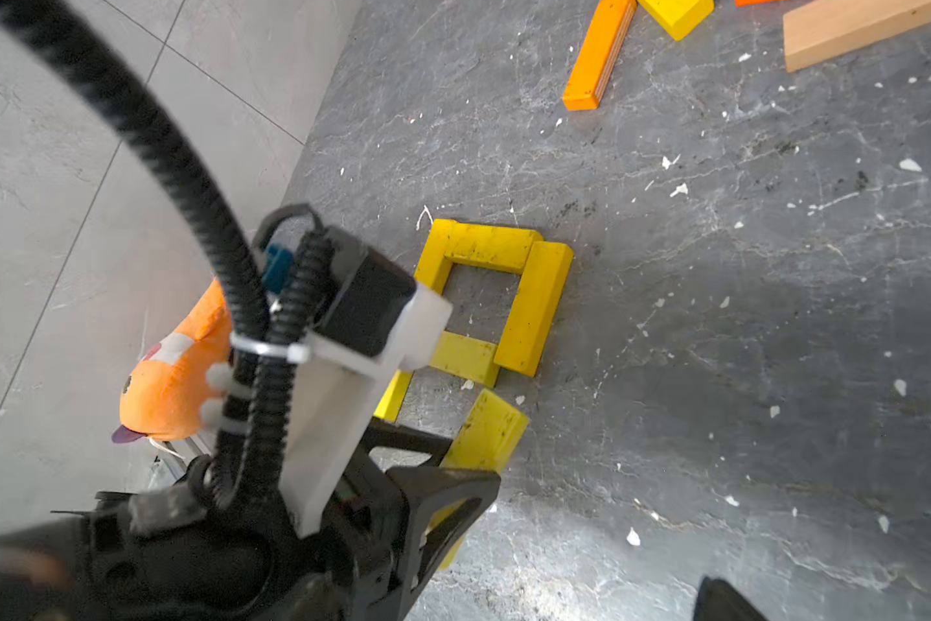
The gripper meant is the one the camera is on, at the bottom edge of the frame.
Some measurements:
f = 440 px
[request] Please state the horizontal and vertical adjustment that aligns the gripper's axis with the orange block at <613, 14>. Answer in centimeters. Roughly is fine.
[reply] The sideways and vertical offset from the gripper's axis to the orange block at <613, 14> is 7 centimeters to the right and 15 centimeters up.
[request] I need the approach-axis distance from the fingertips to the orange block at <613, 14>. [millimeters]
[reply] Around 354 millimeters to go.
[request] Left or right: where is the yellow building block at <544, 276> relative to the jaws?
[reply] Easy: right.
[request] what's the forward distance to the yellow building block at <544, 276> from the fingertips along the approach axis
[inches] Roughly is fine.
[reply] Looks like 9 inches.
